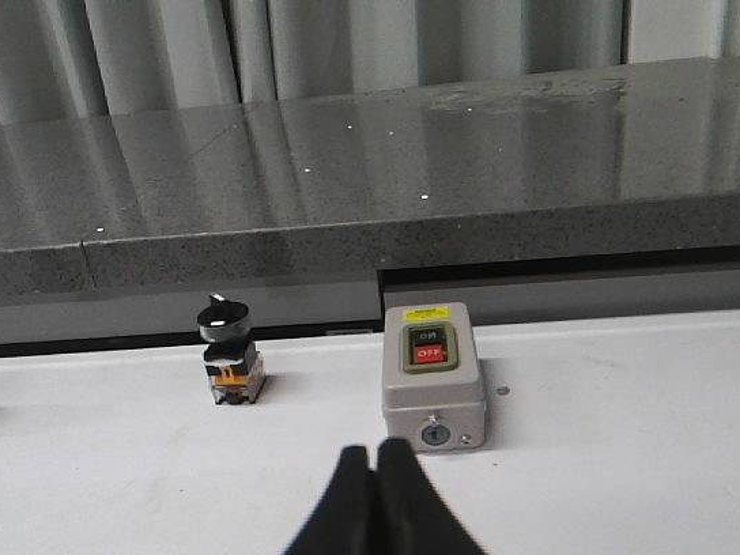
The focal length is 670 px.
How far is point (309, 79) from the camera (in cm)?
106.4
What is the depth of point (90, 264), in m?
0.516
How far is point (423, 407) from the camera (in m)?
0.378
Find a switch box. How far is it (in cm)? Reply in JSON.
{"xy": [433, 377], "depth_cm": 37.8}
